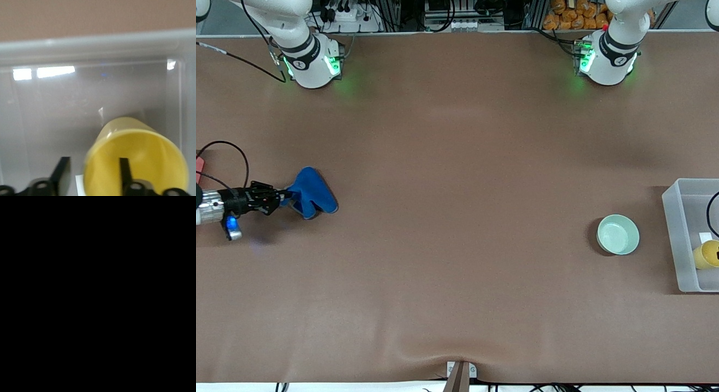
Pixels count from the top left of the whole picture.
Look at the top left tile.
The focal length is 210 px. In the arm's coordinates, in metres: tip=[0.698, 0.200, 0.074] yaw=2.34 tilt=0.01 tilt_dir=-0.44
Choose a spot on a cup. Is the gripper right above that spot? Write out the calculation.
Cup: at (149, 155)
Going straight down, the gripper lands at: (95, 171)
Error right in the picture ≈ 0.054 m
Error up in the picture ≈ -0.006 m (measured parallel to the ground, though from here the point appears above the landing spot)
Picture right, in the arm's axes = (cos(yaw), sin(yaw)) = (cos(2.34), sin(2.34)) = (-0.696, 0.718)
Picture up, in the arm's axes = (-sin(yaw), cos(yaw)) = (-0.718, -0.696)
Move = error right * picture right + error up * picture up = 0.054 * (-0.696, 0.718) + (-0.006) * (-0.718, -0.696) = (-0.033, 0.043) m
Target = tip + move = (0.698, 0.200) + (-0.033, 0.043) = (0.665, 0.243) m
Distance to move = sqrt((-0.033)^2 + 0.043^2) = 0.054 m
Lined up (within 0.02 m)? 0.054 >= 0.02, so no
